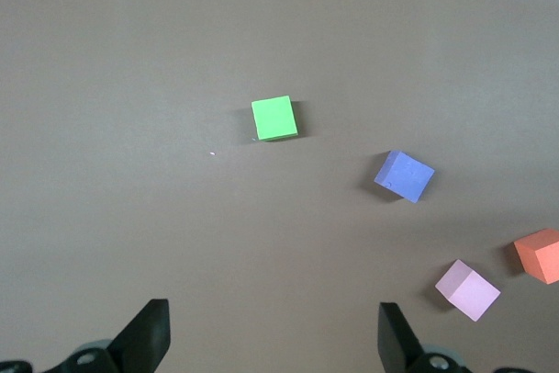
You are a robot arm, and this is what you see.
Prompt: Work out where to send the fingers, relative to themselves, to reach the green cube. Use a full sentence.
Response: Using the gripper's own axes, the move from the fingertips to the green cube is 2.8 centimetres to the left, 13.9 centimetres up and 39.5 centimetres forward.

